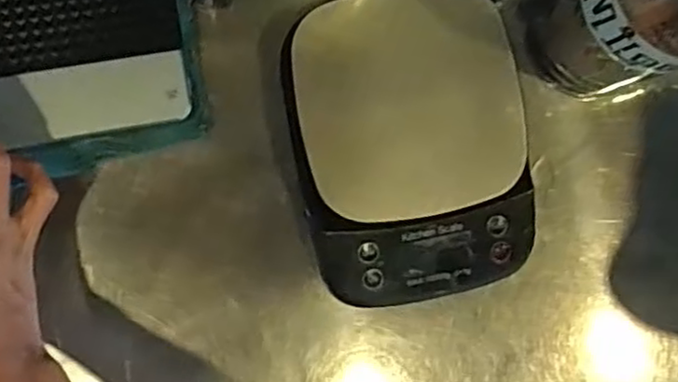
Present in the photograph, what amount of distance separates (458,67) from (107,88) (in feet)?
0.726

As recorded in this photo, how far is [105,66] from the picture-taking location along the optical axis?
43.2 cm

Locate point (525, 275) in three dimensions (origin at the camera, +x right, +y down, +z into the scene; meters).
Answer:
(0.129, 0.058, 0.483)

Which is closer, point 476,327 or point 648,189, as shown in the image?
point 476,327

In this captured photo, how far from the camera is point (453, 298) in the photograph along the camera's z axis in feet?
1.563

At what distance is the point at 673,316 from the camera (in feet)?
1.618

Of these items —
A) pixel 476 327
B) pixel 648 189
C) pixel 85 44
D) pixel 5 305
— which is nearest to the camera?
pixel 5 305

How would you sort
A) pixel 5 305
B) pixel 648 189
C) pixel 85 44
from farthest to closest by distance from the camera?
pixel 648 189 > pixel 85 44 > pixel 5 305

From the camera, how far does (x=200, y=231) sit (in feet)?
1.521

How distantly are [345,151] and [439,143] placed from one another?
0.201 feet

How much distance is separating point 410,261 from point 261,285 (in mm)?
100

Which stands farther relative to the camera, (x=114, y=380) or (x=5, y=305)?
(x=114, y=380)

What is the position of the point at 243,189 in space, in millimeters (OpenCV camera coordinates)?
(-63, -1, 464)

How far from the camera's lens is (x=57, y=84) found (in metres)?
0.429

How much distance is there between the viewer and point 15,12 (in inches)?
16.70

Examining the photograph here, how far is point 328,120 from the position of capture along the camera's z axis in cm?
45.2

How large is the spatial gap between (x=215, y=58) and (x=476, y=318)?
0.249m

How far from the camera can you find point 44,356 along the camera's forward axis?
1.266 feet

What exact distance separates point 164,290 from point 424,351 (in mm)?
178

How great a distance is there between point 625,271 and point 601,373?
0.081 metres

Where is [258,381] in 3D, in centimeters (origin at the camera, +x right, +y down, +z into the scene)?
(-5.3, 12.6, 46.5)

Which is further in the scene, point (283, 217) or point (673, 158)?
point (673, 158)

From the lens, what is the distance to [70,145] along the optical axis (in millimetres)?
438
